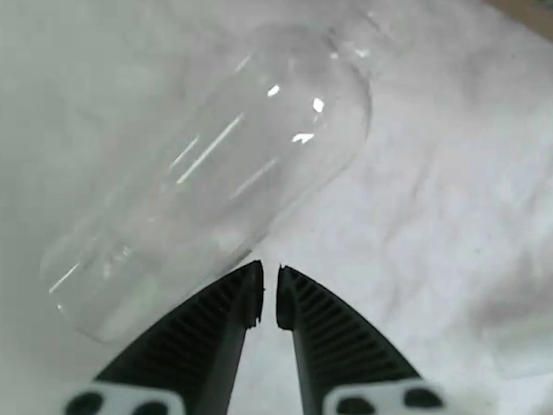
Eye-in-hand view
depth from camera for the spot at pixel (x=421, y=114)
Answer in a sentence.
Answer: It's 12.1 centimeters away.
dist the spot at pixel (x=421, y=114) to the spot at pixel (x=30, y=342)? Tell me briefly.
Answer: approx 16.0 centimeters
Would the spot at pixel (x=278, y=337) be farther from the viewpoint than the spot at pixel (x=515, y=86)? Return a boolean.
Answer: true
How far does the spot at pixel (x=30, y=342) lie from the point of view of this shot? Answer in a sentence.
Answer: I'd say 15.5 centimeters.
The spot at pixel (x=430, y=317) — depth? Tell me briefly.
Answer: Roughly 14.3 centimeters from the viewpoint.
